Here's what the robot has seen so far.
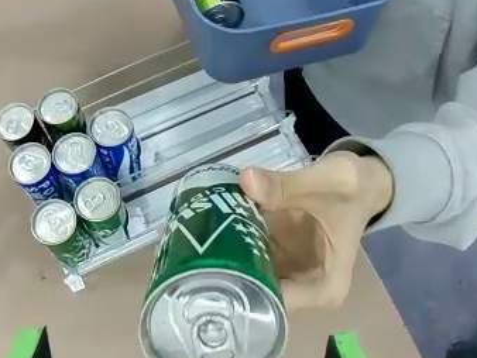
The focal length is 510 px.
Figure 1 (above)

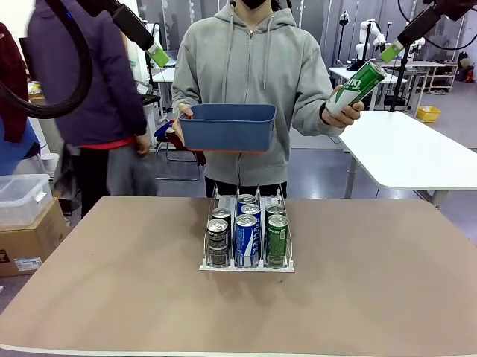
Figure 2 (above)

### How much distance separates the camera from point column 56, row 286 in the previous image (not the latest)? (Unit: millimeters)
roughly 634 mm

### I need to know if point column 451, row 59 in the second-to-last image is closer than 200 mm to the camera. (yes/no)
no

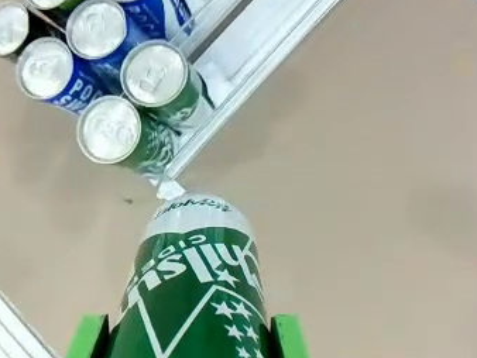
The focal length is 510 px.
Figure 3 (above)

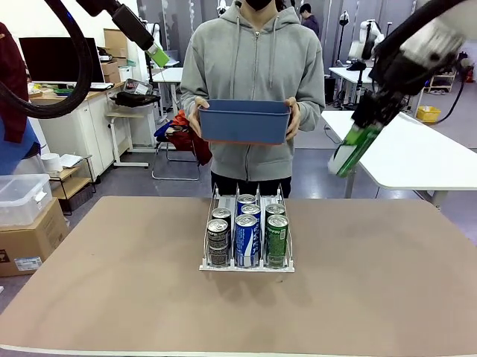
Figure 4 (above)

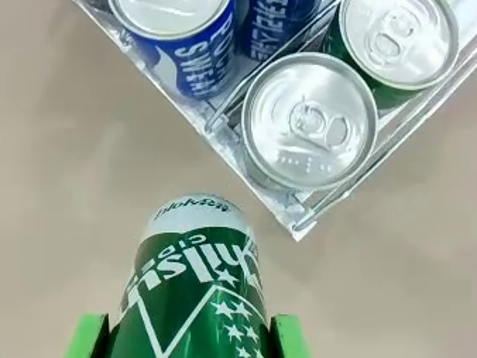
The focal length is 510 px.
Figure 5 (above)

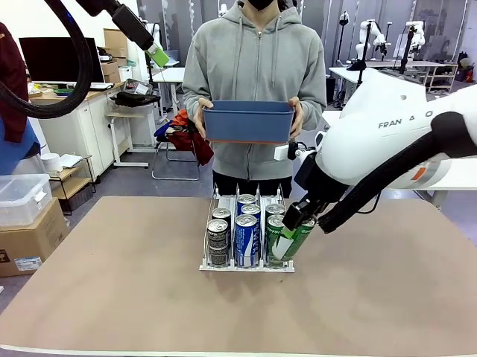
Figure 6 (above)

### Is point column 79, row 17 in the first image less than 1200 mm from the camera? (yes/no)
yes

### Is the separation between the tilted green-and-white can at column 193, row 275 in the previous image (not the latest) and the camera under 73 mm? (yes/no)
no

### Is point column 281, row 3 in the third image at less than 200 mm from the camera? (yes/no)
no

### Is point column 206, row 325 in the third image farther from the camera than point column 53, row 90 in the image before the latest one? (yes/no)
no

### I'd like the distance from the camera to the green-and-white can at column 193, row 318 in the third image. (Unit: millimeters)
roughly 119 mm

